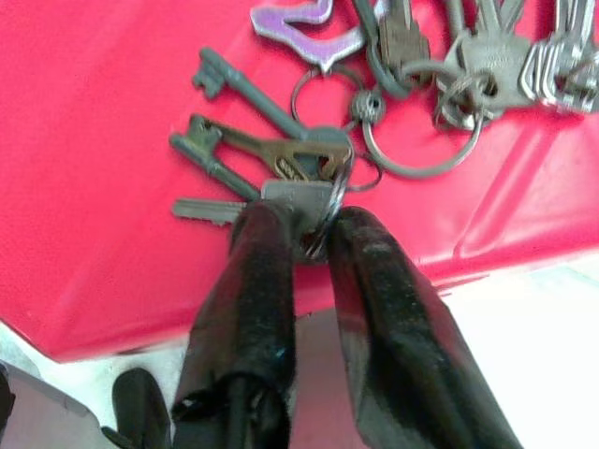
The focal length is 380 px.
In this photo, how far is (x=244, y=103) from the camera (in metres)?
0.117

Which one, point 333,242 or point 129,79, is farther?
point 129,79

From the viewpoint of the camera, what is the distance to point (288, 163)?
0.116 metres

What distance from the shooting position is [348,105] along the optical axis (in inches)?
4.41

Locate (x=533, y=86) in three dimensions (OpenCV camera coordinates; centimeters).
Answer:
(6.4, -3.7, 10.2)

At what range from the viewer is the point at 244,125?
0.394 ft

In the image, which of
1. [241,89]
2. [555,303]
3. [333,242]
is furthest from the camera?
[555,303]

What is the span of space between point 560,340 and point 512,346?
0.201 feet

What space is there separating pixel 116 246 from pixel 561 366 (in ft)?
1.878

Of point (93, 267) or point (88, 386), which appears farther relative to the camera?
point (88, 386)

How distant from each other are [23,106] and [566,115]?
0.547 feet

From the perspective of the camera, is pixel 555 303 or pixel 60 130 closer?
pixel 60 130

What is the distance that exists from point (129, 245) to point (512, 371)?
53.7cm

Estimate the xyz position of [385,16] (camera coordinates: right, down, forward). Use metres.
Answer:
(0.024, -0.058, 0.106)

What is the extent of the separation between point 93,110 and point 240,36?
0.052 metres

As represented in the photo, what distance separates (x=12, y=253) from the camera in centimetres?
11.8

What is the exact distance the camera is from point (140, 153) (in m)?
0.118

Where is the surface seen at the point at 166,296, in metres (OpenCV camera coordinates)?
(-0.041, 0.023, 0.117)

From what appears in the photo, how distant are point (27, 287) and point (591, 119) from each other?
179 mm

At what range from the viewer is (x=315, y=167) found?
0.117 meters

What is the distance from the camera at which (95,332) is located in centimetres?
11.9

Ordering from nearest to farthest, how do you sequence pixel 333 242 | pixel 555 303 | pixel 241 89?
pixel 333 242, pixel 241 89, pixel 555 303

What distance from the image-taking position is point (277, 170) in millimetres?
117
